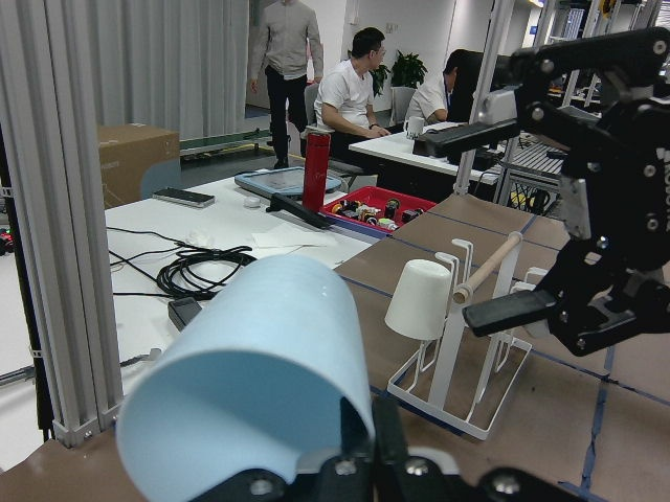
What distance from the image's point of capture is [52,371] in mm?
448

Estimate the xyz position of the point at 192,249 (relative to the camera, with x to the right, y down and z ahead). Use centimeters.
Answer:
(-32.7, -0.8, 109.2)

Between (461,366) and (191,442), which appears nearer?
(191,442)

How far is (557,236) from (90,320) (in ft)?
3.616

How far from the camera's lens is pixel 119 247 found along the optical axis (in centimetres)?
106.5

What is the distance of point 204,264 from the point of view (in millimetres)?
1028

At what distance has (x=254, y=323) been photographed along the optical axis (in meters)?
0.133

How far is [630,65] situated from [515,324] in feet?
0.530

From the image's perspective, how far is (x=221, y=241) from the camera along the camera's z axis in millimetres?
1146

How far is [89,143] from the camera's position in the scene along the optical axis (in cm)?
39.5

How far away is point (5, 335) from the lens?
749mm

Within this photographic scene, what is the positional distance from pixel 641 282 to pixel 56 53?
41.8 centimetres

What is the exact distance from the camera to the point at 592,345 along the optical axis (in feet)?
0.967

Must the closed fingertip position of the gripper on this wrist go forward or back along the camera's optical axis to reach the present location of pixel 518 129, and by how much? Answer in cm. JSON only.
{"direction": "forward", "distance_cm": 8.1}

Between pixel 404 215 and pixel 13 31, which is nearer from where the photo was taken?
pixel 13 31

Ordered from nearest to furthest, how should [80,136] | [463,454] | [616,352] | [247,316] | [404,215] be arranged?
[247,316] → [80,136] → [463,454] → [616,352] → [404,215]

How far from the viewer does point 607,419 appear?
0.621 m

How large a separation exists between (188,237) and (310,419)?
3.374 feet

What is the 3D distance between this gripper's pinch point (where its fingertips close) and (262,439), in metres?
0.039

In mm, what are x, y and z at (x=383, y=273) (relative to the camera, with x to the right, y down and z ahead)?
(88, 39, 931)

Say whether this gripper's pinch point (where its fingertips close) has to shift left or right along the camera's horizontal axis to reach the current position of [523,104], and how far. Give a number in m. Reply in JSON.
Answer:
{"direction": "right", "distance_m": 0.078}

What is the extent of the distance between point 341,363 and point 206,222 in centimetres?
116.2

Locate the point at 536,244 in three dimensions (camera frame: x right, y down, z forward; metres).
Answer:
(0.475, -0.021, 1.160)

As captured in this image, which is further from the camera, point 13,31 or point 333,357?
point 13,31

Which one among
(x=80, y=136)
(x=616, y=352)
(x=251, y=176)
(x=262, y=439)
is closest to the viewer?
(x=262, y=439)

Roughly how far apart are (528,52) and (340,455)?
0.207 meters

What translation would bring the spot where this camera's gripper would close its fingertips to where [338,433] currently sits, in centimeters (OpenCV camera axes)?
(-1.2, 0.6, 1.0)
